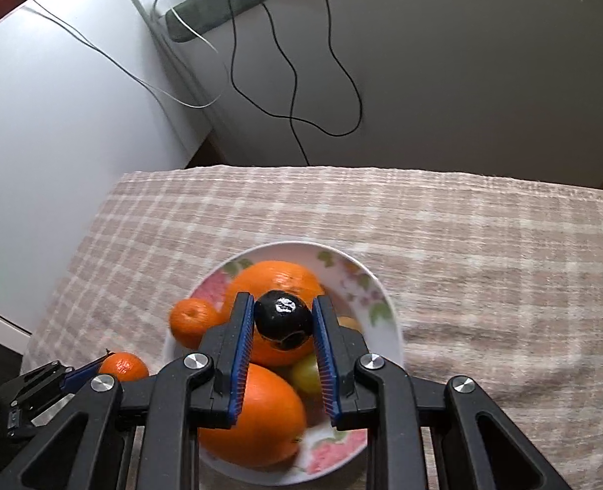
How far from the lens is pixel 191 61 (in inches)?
21.33

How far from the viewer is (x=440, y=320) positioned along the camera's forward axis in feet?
0.653

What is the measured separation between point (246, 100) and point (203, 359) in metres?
0.613

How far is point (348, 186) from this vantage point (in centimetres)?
29.6

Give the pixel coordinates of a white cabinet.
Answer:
(3,109)

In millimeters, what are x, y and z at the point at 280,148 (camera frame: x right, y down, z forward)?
(-47, -220, 673)

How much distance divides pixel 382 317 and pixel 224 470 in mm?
145

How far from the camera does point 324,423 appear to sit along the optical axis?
178 millimetres

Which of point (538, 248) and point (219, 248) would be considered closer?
point (538, 248)

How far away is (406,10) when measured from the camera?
34.0 centimetres

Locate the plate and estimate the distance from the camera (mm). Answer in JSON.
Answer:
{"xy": [382, 309], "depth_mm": 189}

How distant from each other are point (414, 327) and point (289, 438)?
115mm

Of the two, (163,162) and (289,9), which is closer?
(289,9)

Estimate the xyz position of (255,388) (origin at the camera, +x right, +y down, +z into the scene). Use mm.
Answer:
(-24, 78, 151)

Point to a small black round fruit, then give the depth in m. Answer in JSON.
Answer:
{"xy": [282, 319], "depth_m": 0.115}

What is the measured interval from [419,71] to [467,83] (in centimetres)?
8.8

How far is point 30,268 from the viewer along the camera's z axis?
355mm

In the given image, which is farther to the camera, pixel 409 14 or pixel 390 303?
pixel 409 14

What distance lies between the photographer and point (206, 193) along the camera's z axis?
36.2 centimetres

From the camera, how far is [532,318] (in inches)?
6.80
